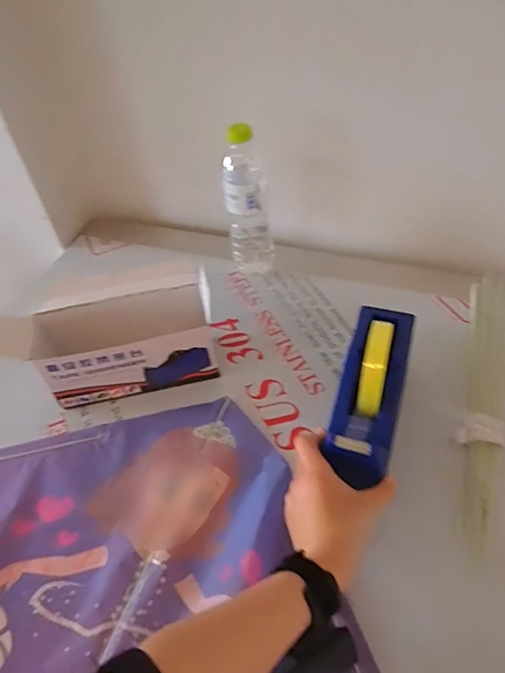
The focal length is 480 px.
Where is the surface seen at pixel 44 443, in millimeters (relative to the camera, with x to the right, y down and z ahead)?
(-260, 133, 603)

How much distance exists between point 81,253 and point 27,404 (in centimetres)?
28.1

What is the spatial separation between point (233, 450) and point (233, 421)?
38 millimetres

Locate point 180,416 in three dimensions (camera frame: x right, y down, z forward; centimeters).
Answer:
(-9.1, 10.1, 61.1)

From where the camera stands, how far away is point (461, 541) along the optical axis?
49.4 cm

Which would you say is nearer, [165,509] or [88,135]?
[165,509]

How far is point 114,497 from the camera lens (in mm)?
547

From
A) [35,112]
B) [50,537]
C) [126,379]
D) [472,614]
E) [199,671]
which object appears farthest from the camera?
[35,112]

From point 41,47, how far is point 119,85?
14.0 centimetres

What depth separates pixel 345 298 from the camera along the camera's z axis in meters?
0.721

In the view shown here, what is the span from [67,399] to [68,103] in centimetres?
60.4

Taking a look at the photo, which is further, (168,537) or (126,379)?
(126,379)

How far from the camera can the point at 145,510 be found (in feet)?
1.754

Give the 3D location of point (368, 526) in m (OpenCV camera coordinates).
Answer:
(0.103, 0.170, 0.431)

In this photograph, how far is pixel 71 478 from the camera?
22.28 inches

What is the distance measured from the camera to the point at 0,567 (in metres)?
0.501

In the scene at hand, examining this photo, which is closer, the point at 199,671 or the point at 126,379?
the point at 199,671

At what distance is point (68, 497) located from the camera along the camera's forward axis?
0.551 m

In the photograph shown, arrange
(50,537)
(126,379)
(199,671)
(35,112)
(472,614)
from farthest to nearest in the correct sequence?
1. (35,112)
2. (126,379)
3. (50,537)
4. (472,614)
5. (199,671)

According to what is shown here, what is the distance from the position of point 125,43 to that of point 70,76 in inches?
4.70

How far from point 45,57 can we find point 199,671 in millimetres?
960

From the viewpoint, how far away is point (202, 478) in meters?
0.554

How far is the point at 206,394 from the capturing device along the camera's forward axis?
62.6 centimetres
